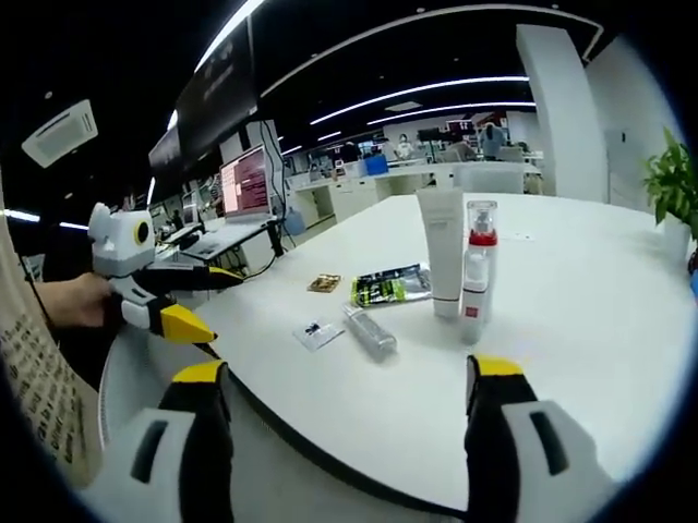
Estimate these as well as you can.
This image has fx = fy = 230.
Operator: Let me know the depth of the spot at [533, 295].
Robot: 28.3 cm
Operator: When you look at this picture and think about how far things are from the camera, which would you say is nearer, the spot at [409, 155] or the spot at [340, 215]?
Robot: the spot at [340, 215]
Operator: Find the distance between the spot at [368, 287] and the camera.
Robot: 44.1 cm
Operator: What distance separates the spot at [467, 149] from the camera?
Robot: 332.3 cm
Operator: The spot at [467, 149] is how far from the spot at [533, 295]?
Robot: 408.7 cm
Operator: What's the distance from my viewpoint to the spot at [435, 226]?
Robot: 26.9 cm
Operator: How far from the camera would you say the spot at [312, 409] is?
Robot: 22.3 cm
